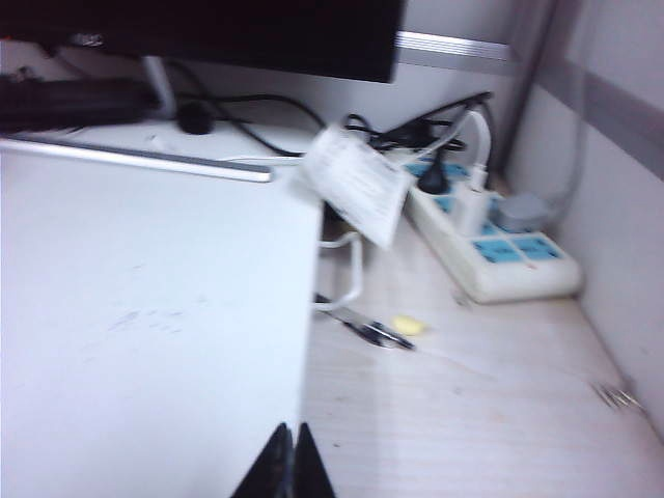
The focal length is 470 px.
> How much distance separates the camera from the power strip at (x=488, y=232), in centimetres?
43.4 cm
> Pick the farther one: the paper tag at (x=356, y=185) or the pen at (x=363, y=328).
the paper tag
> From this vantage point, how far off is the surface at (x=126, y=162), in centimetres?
42.1 cm
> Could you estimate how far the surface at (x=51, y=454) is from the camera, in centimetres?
19.0 cm
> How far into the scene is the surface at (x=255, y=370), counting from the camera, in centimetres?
24.0 cm
